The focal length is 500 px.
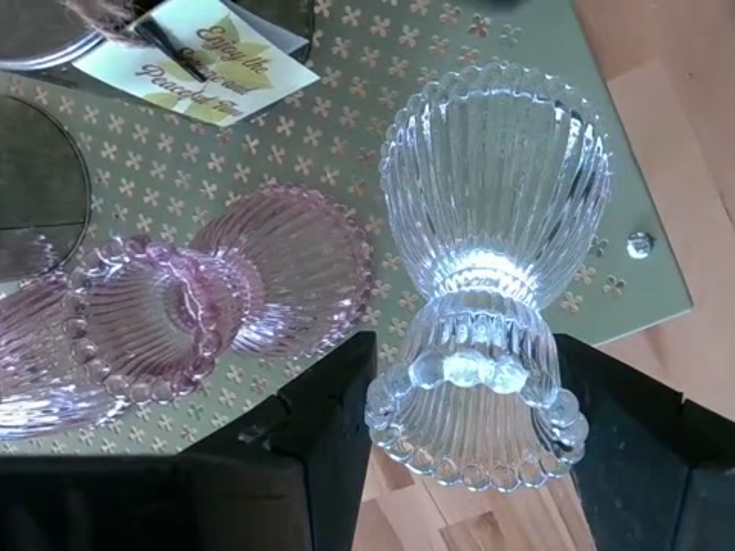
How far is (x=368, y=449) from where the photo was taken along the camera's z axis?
9.7 centimetres

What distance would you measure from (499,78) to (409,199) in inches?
1.61

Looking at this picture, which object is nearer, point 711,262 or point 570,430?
point 570,430

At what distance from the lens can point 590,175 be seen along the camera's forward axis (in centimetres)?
11.8

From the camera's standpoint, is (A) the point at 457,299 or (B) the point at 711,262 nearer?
(A) the point at 457,299

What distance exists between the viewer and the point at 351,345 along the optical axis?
0.327ft

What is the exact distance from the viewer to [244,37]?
0.400ft

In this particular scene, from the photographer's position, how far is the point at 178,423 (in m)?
0.23

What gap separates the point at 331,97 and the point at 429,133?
7.7cm

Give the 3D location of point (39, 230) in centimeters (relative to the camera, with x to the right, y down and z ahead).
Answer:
(-12.4, -1.7, 20.0)

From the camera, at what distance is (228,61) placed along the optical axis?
0.13m

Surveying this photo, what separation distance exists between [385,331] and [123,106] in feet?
0.46

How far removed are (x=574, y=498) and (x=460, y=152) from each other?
31.5 centimetres

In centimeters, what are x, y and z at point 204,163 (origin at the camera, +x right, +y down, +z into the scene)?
(-6.5, -4.5, 20.6)

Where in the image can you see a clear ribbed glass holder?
(480,291)

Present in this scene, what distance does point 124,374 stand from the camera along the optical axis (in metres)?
0.12

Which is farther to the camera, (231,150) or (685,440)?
(231,150)

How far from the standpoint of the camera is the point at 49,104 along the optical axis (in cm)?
21.7
